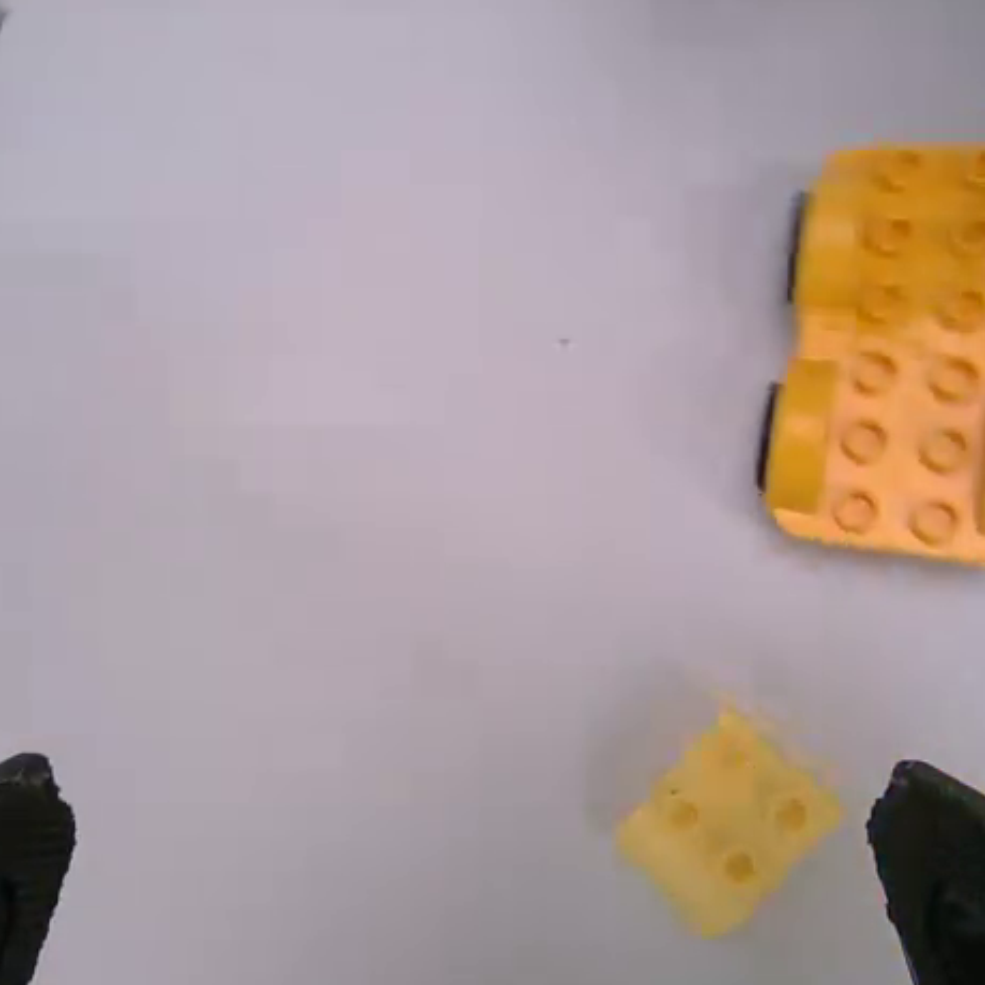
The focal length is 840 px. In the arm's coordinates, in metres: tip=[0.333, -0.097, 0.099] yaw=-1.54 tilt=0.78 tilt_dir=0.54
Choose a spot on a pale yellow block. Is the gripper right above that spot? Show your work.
Pale yellow block: pixel (730, 820)
Going straight down, the gripper lands at: (693, 734)
Gap right in the picture ≈ 0.010 m
Gap up in the picture ≈ -0.017 m
Picture right, in the arm's axes = (cos(yaw), sin(yaw)) = (cos(-1.54), sin(-1.54)) = (0.031, -1.000)
Picture up, in the arm's axes = (-sin(yaw), cos(yaw)) = (1.000, 0.031)
Move = gap right × picture right + gap up × picture up = 0.010 × (0.031, -1.000) + (-0.017) × (1.000, 0.031) = (-0.017, -0.011) m
New position = tip + move = (0.333, -0.097) + (-0.017, -0.011) = (0.316, -0.108) m
Length of the move = √((-0.017)² + (-0.011)²) = 0.02025 m
Lined up (within 0.02 m)? 0.02025 ≥ 0.02, so no
